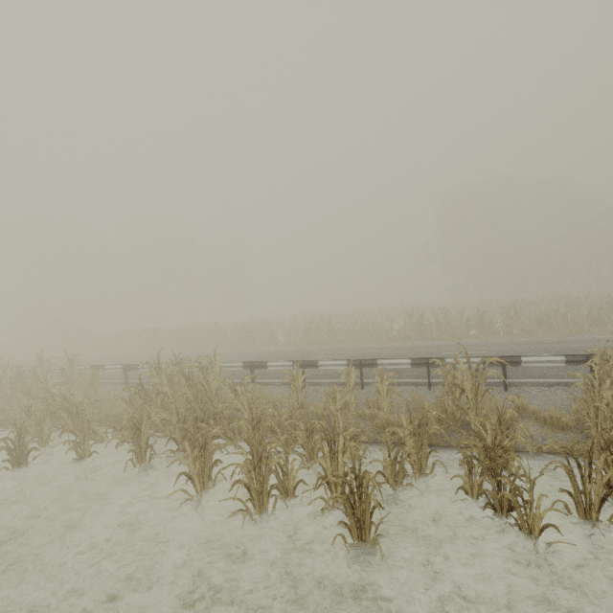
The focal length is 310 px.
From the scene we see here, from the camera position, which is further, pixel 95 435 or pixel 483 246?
pixel 483 246

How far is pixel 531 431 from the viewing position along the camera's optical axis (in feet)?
20.6

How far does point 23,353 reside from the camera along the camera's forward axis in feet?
97.4

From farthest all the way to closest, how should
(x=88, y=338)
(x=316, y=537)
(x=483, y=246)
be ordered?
(x=483, y=246) → (x=88, y=338) → (x=316, y=537)

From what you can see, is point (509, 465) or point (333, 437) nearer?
point (333, 437)

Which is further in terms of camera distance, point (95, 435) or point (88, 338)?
point (88, 338)

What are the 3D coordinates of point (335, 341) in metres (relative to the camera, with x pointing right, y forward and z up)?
(2.04, 21.45, -2.45)

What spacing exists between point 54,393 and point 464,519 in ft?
33.8

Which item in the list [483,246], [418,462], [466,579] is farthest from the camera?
[483,246]

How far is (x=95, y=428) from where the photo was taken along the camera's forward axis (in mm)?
8062

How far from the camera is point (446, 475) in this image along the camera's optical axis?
234 inches

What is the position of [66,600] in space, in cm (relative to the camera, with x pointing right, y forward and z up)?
(-335, 428, -410)

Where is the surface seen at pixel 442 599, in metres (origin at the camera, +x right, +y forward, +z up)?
(1.69, 3.83, -3.66)

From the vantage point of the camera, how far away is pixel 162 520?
5734 millimetres

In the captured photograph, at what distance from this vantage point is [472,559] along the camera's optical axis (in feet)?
14.2

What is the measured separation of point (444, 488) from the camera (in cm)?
579

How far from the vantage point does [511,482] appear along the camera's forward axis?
4.12 m

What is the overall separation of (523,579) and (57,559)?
6.99 meters

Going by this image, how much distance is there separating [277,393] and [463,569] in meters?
6.99

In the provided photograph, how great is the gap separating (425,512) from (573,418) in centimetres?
368
